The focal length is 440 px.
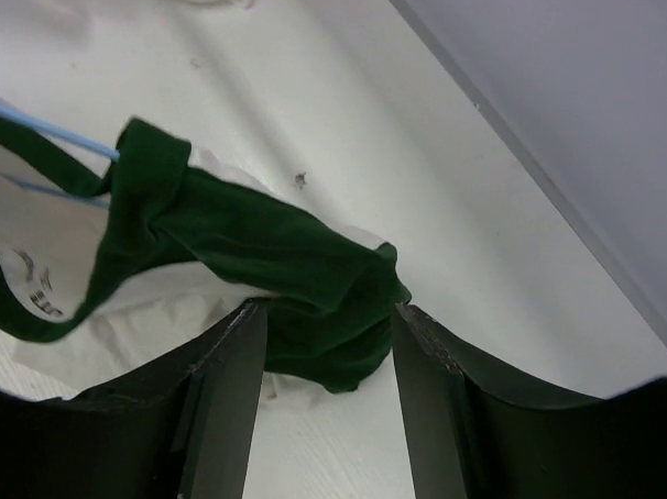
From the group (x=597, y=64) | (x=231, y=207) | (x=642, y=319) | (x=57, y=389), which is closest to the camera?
(x=231, y=207)

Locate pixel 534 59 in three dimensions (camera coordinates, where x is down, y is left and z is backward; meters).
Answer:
(-0.223, -0.236, -0.509)

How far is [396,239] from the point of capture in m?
0.500

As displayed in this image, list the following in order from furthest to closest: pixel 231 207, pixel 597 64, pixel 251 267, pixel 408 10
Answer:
1. pixel 408 10
2. pixel 597 64
3. pixel 251 267
4. pixel 231 207

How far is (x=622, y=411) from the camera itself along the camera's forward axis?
37 mm

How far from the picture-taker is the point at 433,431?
89mm

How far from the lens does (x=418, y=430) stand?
10.4 cm

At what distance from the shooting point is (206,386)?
80mm

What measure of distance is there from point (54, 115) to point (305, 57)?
304mm

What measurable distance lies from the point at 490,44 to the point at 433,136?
13.8 cm

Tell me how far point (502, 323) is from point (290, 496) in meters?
0.289

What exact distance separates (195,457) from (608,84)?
1.750 feet

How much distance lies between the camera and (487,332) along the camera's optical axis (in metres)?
0.484

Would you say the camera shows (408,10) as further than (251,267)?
Yes

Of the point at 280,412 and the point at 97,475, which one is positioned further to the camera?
the point at 280,412

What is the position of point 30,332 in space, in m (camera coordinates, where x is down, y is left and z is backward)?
(0.043, 0.158, -0.221)

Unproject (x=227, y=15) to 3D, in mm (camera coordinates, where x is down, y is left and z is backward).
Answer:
(-302, 137, -556)

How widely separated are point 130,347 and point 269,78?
0.352m

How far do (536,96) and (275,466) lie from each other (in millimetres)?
512

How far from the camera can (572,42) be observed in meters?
0.461

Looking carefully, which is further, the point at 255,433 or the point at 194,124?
the point at 194,124

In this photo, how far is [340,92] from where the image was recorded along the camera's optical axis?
21.59 inches

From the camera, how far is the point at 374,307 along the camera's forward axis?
0.944ft
